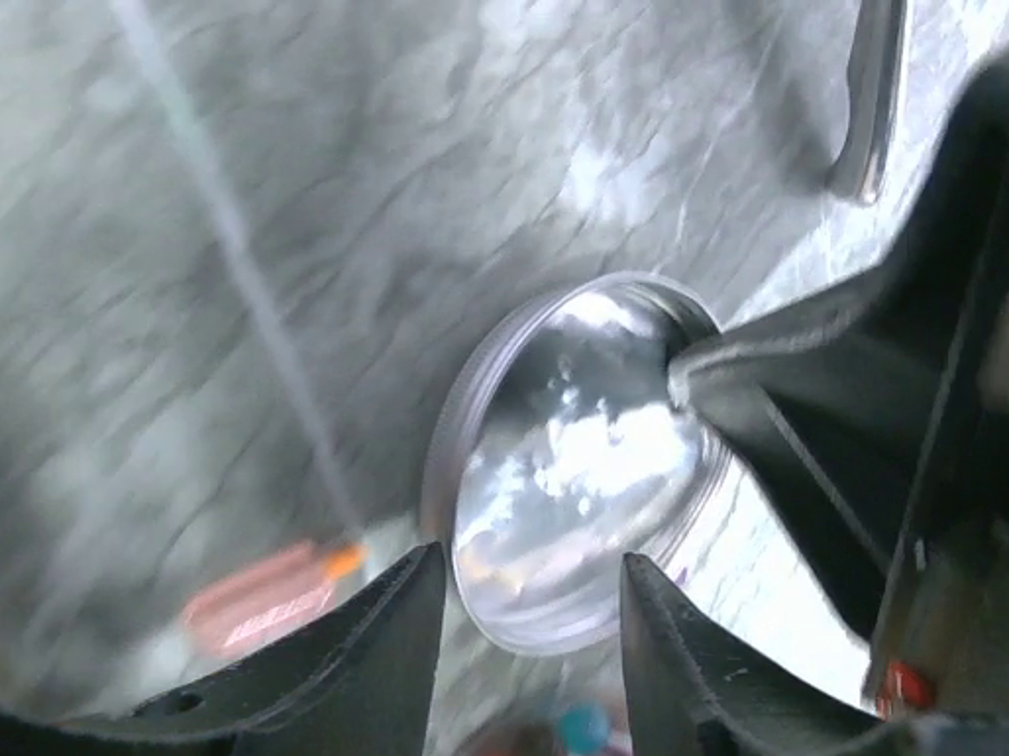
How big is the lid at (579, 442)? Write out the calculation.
Actual size ~ 8.8 cm
Edges: (468, 609), (682, 289)
Size in pixels = sqrt((682 - 468)**2 + (609 - 289)**2) = 385 px
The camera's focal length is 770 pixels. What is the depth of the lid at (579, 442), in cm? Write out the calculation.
Depth = focal length * actual size / size in pixels = 770 * 8.8 / 385 = 17.6 cm
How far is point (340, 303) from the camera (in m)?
0.14
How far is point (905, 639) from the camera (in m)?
0.11
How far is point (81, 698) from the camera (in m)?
0.14
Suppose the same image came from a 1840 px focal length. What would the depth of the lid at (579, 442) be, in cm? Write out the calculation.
Depth = focal length * actual size / size in pixels = 1840 * 8.8 / 385 = 42.1 cm
